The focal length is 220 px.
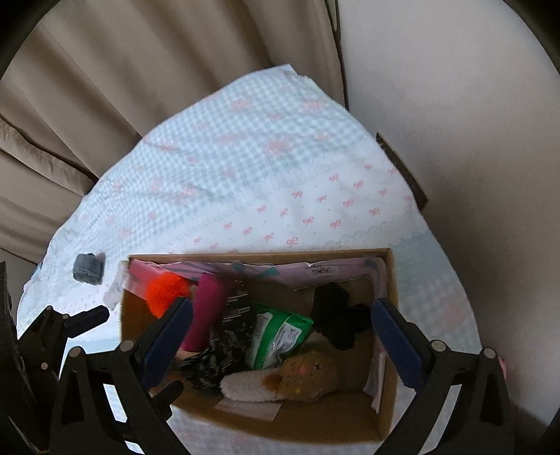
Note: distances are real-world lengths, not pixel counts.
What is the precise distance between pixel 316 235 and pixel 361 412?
213 mm

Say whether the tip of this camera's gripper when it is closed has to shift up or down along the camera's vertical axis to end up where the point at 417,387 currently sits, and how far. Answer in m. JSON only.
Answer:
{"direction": "down", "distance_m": 0.018}

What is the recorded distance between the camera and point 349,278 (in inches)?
8.85

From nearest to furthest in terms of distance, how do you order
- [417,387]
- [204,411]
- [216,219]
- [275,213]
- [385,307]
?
[417,387] → [385,307] → [204,411] → [275,213] → [216,219]

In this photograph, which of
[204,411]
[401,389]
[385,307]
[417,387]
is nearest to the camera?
[417,387]

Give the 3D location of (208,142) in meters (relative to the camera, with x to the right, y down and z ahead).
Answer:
(-0.151, -0.201, 0.402)

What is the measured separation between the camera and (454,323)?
0.623 feet

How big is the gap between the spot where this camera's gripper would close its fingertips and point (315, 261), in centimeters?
5.4

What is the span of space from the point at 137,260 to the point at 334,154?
32.6 cm

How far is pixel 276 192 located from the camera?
0.316 meters

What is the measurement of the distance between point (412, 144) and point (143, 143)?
0.650 meters

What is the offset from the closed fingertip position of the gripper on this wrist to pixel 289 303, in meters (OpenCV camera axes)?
(0.010, 0.040, 0.119)

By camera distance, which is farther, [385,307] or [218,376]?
[218,376]

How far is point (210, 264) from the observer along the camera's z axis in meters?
0.205

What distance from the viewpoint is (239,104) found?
0.399 meters

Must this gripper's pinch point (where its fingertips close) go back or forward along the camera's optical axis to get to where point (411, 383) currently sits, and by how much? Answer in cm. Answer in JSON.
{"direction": "back", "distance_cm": 7.2}

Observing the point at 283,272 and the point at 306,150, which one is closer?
the point at 283,272

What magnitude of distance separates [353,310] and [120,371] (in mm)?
208

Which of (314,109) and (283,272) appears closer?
(283,272)

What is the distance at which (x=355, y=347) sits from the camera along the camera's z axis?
20.6 cm

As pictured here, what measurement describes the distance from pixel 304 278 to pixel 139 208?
0.414 metres

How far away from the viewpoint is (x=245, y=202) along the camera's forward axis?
329 millimetres

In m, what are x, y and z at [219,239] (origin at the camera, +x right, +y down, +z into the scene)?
(-0.093, 0.000, 0.323)

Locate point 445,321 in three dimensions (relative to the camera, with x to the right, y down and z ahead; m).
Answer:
(0.206, 0.103, 0.195)

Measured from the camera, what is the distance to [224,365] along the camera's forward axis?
192 millimetres

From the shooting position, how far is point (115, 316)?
34.5 centimetres

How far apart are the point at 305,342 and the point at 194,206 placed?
0.288 meters
